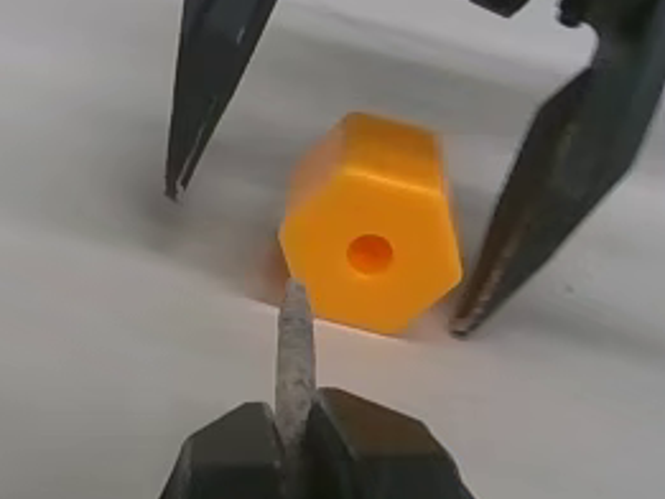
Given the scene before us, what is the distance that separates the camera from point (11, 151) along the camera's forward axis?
0.673 ft

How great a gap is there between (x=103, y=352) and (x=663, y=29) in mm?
112

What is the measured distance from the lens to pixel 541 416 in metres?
0.168

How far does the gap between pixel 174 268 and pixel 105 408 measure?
4.5 cm

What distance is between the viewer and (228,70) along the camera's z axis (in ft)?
0.588

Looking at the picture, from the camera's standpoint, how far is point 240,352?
0.530ft

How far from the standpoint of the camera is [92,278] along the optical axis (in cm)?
16.9

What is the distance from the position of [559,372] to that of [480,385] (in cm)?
1.9

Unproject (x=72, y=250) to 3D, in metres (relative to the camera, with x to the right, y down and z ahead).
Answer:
(-0.046, 0.000, 0.176)

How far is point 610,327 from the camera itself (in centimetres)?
20.4

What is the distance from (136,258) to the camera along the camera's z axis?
0.179m

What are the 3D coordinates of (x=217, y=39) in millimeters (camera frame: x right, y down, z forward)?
(-20, -37, 178)

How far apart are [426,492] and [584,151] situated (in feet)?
0.378

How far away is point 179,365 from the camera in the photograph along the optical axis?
153 millimetres

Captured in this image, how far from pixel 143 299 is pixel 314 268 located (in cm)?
3.0

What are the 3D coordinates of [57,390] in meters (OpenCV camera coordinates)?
(-0.039, 0.020, 0.140)

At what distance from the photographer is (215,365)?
6.13 inches
